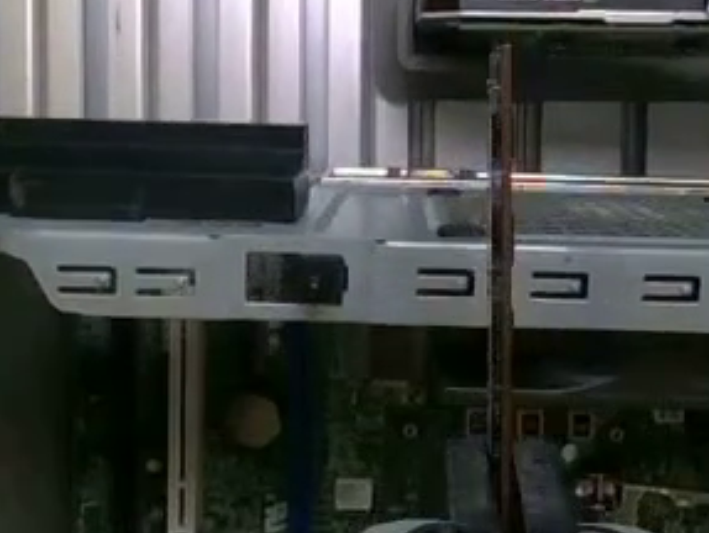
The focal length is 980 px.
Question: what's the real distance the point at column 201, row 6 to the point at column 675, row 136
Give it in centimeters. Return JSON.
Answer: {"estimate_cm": 17.9}

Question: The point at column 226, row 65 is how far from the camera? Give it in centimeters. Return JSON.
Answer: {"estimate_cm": 35.2}

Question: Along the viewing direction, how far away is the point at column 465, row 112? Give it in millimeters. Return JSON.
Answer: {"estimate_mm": 350}

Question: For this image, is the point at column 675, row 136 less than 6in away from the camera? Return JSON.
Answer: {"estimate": false}

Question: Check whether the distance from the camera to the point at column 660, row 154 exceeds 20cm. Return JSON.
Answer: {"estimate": true}

